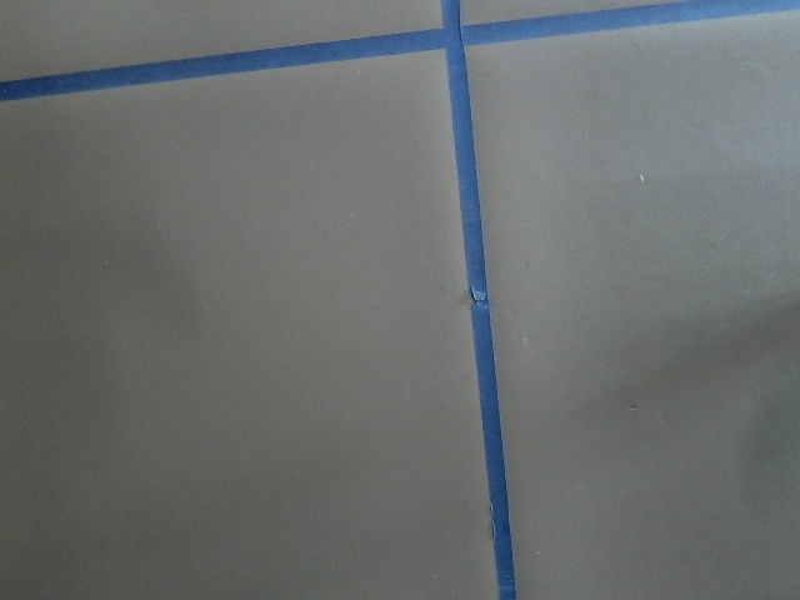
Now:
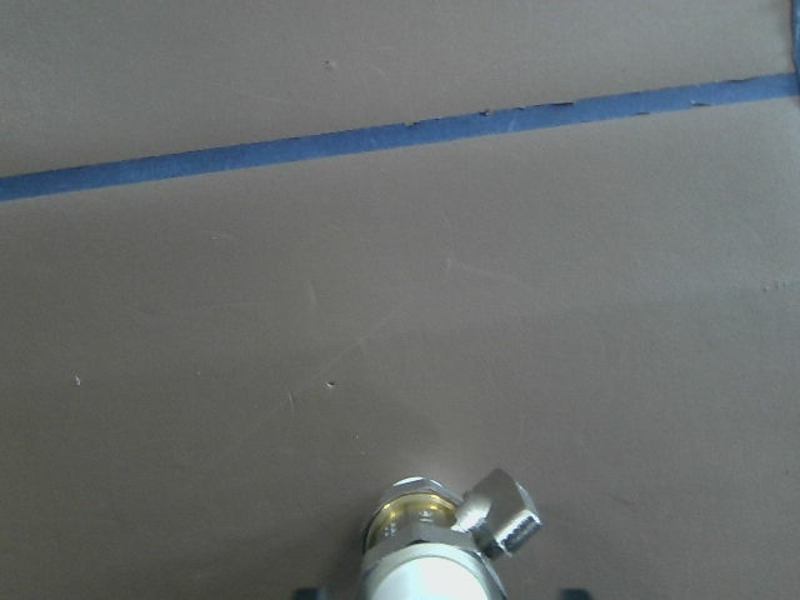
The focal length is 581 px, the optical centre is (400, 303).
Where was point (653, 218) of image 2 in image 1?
out of view
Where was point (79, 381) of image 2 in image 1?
[642, 178]
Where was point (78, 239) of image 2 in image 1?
[646, 65]
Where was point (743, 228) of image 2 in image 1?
out of view
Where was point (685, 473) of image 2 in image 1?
out of view
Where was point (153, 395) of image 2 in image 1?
[698, 191]
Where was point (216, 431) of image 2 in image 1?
[745, 220]
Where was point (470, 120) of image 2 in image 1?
out of view
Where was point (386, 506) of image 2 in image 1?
out of view
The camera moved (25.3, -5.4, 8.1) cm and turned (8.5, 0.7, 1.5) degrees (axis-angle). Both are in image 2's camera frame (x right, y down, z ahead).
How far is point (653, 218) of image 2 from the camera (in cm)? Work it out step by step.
Same point in image 1: out of view, so can't triangulate
Estimated depth: about 23.8 cm
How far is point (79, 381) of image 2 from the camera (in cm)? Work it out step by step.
Same point in image 1: (642, 178)
Lens distortion: small
With the camera's turn undone = (642, 178) rotated by (-8.5, -0.7, -1.5) degrees = (627, 260)
Disparity in x = 627 - 79 = 548 px
Pixels from centre = 627 - 400 = 227 px
Depth = (focal length * move right - pixels from centre * move ahead) / disparity = (581 * 25.3 - 227 * 8.1) / 548 = (14699.3 - 1838.7) / 548 = 12860.6 / 548 = 23.5 cm
